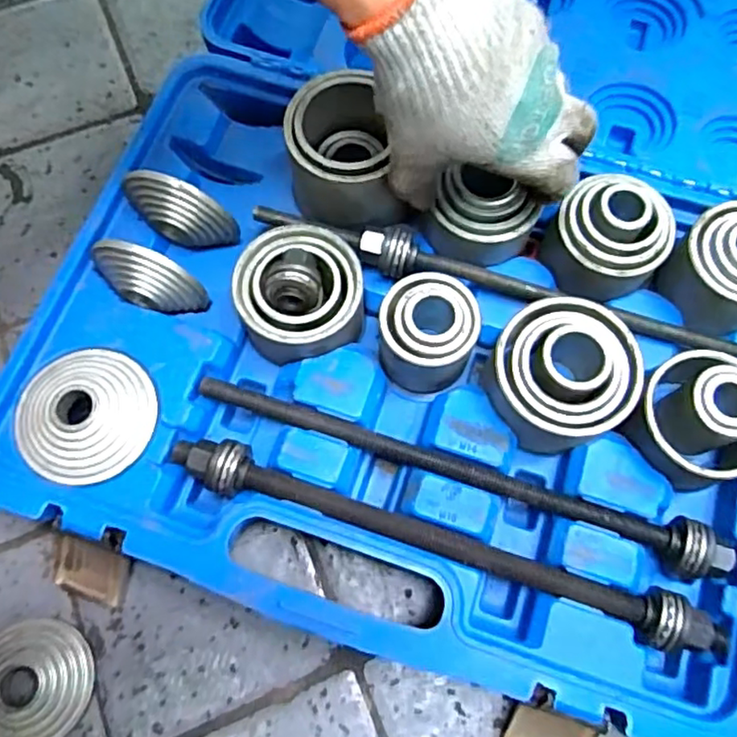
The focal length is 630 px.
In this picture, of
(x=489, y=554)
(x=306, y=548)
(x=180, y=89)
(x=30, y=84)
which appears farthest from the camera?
(x=30, y=84)

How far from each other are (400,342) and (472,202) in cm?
10.7

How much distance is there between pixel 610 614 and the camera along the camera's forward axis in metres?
0.366

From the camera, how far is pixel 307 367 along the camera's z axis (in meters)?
0.412

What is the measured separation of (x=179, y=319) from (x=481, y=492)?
230mm

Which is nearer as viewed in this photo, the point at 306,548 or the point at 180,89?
the point at 306,548

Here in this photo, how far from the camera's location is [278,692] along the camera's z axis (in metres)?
0.393

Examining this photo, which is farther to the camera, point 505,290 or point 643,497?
point 505,290

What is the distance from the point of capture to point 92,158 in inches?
20.28

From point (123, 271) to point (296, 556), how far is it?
0.711 feet

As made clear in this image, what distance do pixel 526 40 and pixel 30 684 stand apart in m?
0.467

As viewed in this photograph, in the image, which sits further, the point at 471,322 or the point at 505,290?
the point at 505,290

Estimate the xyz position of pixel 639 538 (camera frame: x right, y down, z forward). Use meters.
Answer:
(0.163, 0.102, 0.381)

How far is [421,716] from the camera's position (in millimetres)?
386

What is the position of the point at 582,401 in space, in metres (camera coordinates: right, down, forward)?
(0.126, 0.019, 0.371)

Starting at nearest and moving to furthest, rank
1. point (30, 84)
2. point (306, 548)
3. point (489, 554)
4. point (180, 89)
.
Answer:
point (489, 554) < point (306, 548) < point (180, 89) < point (30, 84)

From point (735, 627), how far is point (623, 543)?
2.88 inches

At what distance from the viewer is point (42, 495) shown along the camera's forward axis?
1.230 feet

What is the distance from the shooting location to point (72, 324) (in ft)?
1.375

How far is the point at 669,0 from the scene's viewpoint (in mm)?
533

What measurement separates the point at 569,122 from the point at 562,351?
13.0 cm

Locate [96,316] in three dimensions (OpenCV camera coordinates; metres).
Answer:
(-0.182, -0.035, 0.423)

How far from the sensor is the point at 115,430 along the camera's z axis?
1.288ft
